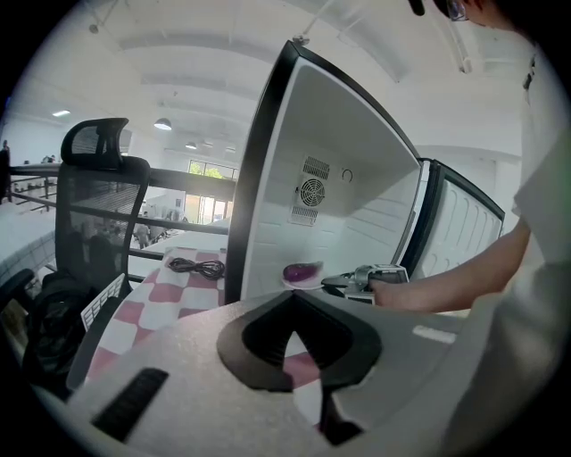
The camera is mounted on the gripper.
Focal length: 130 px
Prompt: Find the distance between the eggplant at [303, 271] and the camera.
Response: 36 centimetres.

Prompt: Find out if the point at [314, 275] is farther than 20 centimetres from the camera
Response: Yes.

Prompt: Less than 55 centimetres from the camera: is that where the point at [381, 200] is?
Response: Yes.

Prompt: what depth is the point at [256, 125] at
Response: 12 centimetres.

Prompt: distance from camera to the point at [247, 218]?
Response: 15 centimetres.

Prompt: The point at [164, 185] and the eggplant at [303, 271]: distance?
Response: 64 centimetres.

